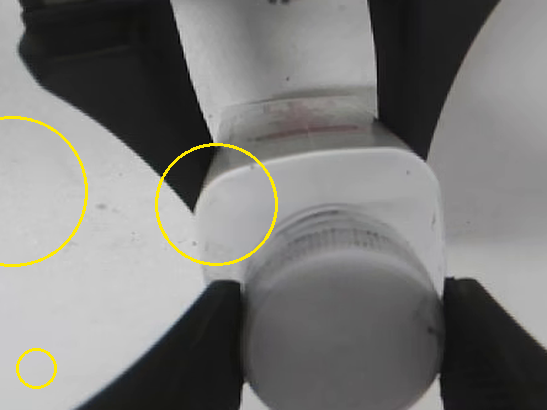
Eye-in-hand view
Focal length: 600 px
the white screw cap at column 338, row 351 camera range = 114 mm
